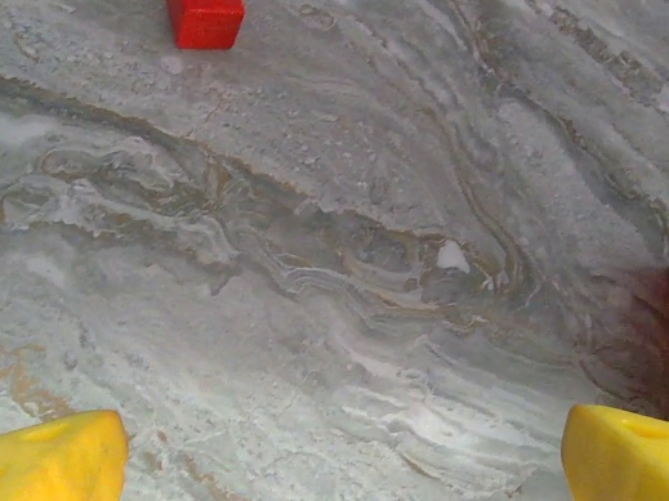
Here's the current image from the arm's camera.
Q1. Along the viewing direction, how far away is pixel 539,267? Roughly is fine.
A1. approximately 311 millimeters

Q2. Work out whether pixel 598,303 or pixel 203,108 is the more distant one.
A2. pixel 598,303

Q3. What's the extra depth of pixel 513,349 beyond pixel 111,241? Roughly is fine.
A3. approximately 70 millimeters

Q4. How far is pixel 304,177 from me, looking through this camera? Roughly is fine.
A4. approximately 263 millimeters

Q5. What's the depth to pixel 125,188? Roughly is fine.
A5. approximately 225 millimeters

